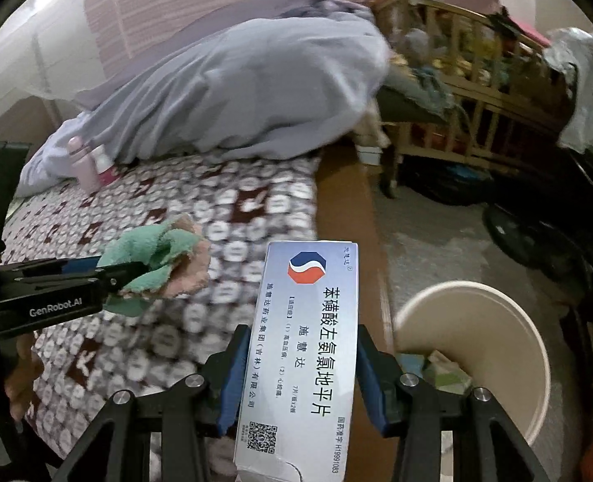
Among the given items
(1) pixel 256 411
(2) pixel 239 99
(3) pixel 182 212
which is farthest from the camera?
(3) pixel 182 212

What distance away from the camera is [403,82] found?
33.1cm

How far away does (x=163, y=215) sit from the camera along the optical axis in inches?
13.76

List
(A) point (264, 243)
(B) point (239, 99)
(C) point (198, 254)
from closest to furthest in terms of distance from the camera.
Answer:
(C) point (198, 254) → (A) point (264, 243) → (B) point (239, 99)

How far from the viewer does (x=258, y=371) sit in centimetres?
9.4

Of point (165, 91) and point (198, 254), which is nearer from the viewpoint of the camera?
point (198, 254)

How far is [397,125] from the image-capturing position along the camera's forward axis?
2.674 feet

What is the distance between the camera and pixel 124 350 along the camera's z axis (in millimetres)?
186

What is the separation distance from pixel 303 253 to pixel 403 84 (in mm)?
378

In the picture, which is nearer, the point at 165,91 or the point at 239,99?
the point at 239,99

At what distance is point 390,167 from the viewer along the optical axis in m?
0.95

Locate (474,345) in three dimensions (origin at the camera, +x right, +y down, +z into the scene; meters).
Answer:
(0.310, 0.172, 0.333)

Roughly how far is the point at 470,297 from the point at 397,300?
41.1cm

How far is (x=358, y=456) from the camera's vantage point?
12.0 cm

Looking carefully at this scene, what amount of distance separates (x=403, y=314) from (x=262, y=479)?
251mm

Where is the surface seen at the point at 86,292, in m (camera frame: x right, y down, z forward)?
(-0.113, 0.024, 0.100)

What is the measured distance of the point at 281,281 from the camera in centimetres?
11.5

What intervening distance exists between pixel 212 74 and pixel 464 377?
643 millimetres

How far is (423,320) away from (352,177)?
0.23m

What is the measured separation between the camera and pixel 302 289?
0.365 feet

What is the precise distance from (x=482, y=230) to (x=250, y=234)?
99.2 cm

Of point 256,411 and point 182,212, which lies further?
point 182,212

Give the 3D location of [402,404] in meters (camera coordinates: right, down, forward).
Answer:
(0.033, 0.049, 0.061)
